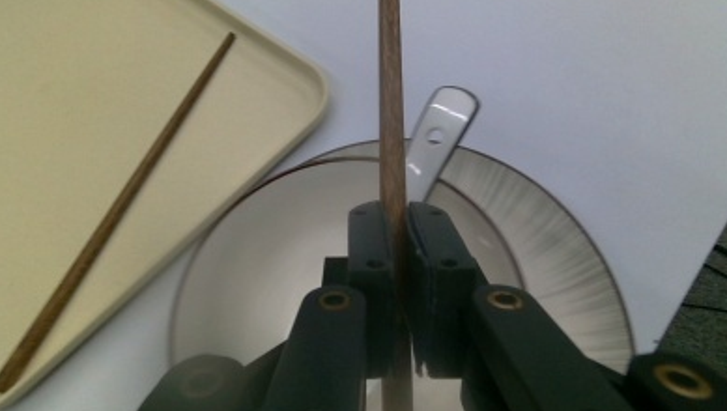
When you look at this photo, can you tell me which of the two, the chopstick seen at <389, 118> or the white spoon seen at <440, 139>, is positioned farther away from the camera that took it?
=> white spoon
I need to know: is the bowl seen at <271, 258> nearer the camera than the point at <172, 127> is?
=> Yes
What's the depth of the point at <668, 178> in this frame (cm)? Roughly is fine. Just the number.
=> 22
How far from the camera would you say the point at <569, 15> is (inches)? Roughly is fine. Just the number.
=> 11
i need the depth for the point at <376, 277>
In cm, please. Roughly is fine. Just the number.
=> 7
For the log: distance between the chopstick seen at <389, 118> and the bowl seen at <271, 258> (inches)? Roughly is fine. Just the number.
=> 3
